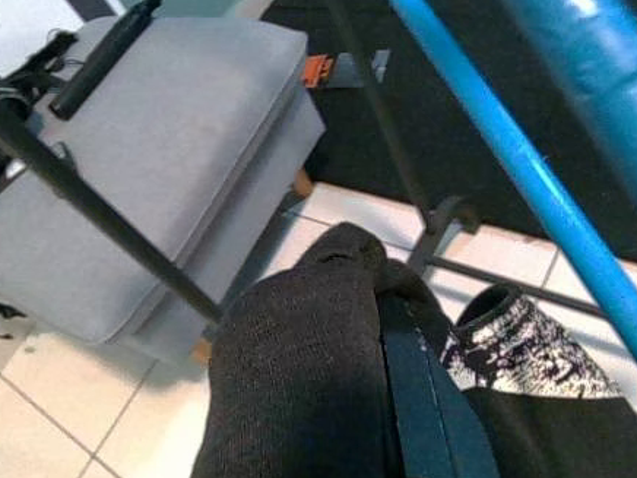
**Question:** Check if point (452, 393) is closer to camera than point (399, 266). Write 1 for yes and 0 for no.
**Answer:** 1

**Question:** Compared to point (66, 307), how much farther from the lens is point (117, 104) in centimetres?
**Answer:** Estimated 17.5 cm.

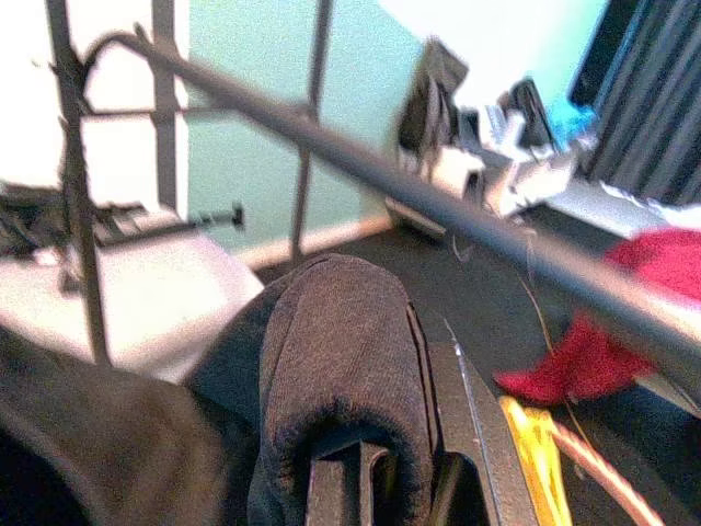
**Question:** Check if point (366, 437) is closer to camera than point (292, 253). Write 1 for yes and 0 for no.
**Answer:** 1

